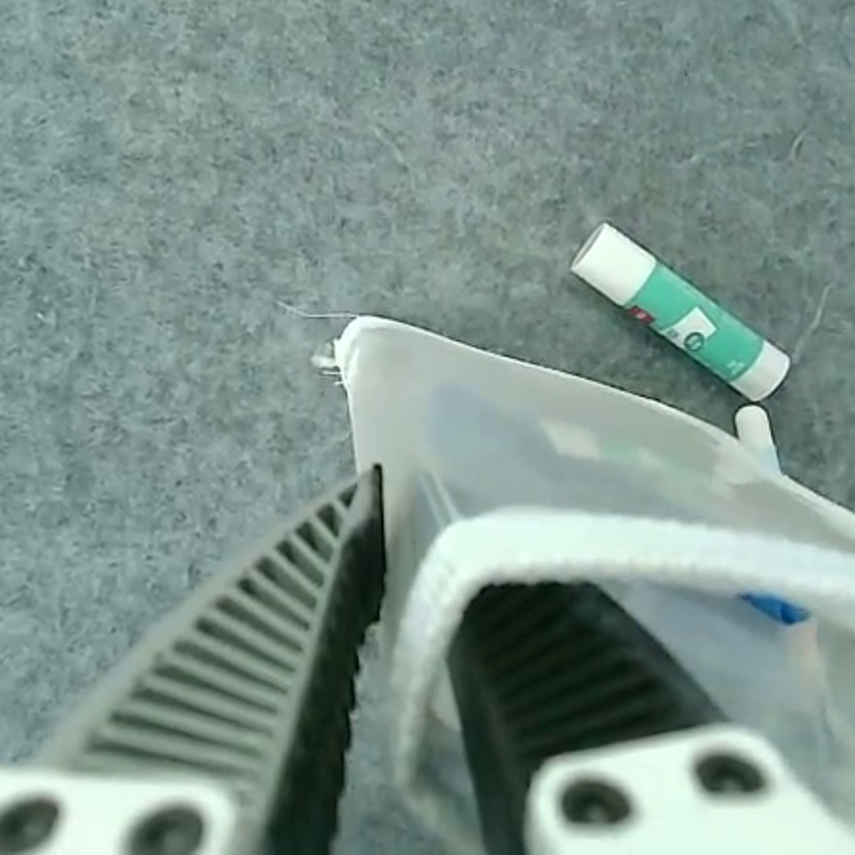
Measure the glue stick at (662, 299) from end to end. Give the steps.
Actual size ≈ 8.1 cm
Endpoints: (584, 243), (780, 386)
Apparent size = √((780 - 584)² + (386 - 243)²) = 243 px
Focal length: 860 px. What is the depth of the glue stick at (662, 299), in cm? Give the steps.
Distance = focal length × actual size / apparent size = 860 × 8.1 / 243 = 28.7 cm
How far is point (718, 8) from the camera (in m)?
0.29
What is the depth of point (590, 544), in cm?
10.0
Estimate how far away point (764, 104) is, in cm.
29.2
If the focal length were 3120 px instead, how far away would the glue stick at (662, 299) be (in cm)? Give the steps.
Distance = focal length × actual size / apparent size = 3120 × 8.1 / 243 = 104.0 cm
